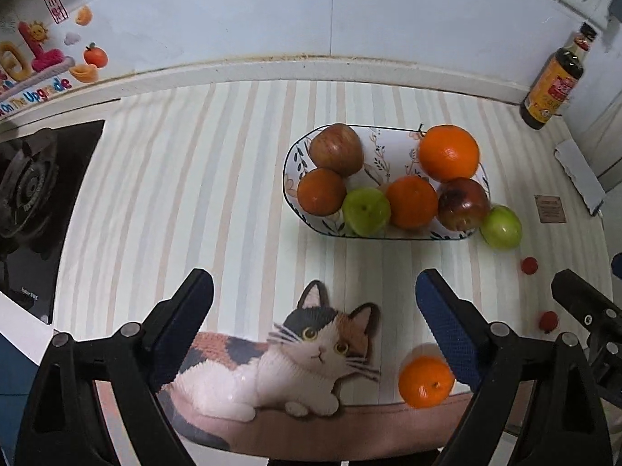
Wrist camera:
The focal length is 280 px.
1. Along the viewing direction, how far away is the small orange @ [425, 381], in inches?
~8.5 in.
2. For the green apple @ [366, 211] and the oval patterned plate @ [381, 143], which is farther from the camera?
The oval patterned plate.
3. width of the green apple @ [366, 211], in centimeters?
~5.2 cm.
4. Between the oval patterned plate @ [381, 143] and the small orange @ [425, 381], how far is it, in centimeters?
~30.2 cm.
